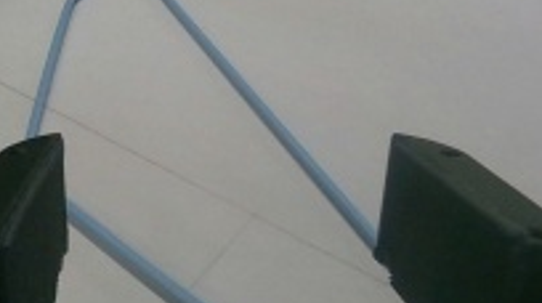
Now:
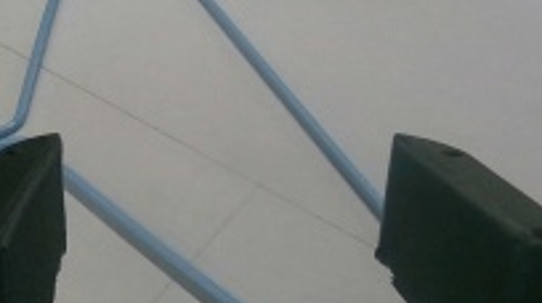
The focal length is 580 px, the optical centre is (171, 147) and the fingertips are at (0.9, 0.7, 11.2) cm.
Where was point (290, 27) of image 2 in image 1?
[283, 64]
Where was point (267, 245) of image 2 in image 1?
[262, 273]
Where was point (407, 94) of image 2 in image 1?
[397, 125]
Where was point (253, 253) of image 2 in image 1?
[249, 281]
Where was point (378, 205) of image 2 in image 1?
[370, 232]
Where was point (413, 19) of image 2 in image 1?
[401, 54]
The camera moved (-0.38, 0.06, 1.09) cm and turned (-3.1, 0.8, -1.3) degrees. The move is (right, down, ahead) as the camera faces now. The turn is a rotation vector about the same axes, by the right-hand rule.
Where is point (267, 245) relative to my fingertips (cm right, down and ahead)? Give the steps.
Match in image 1: (262, 273)
Lens distortion: small
Corrected for the turn = (262, 273) rotated by (3.1, -0.8, 1.3) degrees = (250, 242)
Disparity in x = 250 - 267 = -17 px
Pixels from centre = 250 - 171 = 79 px
Depth = (focal length * move right - pixels from centre * move ahead) / disparity = (580 * (-0.38) - 79 * 1.09) / (-17) = (-220.4 - 86.11) / (-17) = -306.51 / (-17) = 18.0 cm
Right of the camera = (x - centre x) * depth / focal length = (267 - 171) * 18.0 / 580 = 3.0 cm
Down from the camera = (y - centre y) * depth / focal length = (245 - 147) * 18.0 / 580 = 3.0 cm
From the fingertips = (right, down, depth) - fingertips = (3.0, 3.0, 18.0) - (0.9, 0.7, 11.2) = (2.1, 2.3, 6.8) cm
Between the fingers? no
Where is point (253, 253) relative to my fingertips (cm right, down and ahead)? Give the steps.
Match in image 1: (249, 281)
Lens distortion: small
Corrected for the turn = (249, 281) rotated by (3.1, -0.8, 1.3) degrees = (237, 250)
Disparity in x = 237 - 253 = -16 px
Pixels from centre = 237 - 171 = 66 px
Depth = (focal length * move right - pixels from centre * move ahead) / disparity = (580 * (-0.38) - 66 * 1.09) / (-16) = (-220.4 - 71.94) / (-16) = -292.34 / (-16) = 18.3 cm
Right of the camera = (x - centre x) * depth / focal length = (253 - 171) * 18.3 / 580 = 2.6 cm
Down from the camera = (y - centre y) * depth / focal length = (253 - 147) * 18.3 / 580 = 3.3 cm
From the fingertips = (right, down, depth) - fingertips = (2.6, 3.3, 18.3) - (0.9, 0.7, 11.2) = (1.7, 2.6, 7.1) cm
Between the fingers? no
